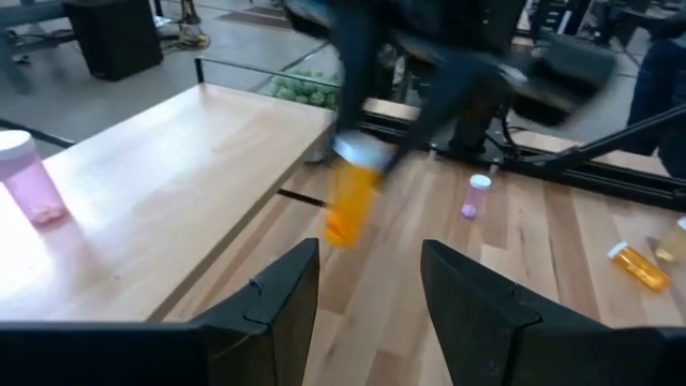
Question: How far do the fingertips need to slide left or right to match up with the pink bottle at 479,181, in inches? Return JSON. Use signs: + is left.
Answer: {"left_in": -6.7}

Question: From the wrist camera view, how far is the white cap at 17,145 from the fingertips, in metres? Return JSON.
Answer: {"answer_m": 0.234}

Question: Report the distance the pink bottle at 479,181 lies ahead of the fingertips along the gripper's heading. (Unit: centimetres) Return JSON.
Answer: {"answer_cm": 35.4}

